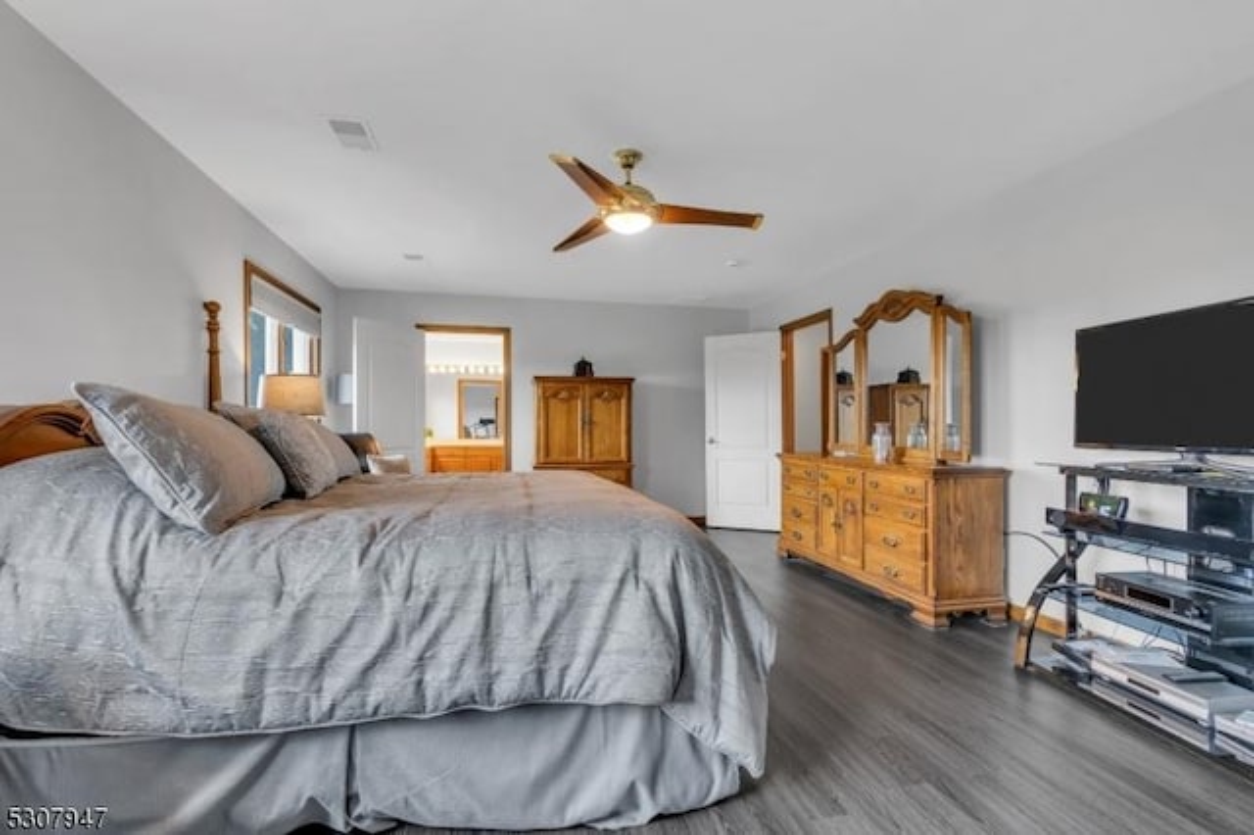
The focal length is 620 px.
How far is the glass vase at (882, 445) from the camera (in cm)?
408.2
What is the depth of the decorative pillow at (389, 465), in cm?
413.1
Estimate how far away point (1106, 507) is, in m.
2.51
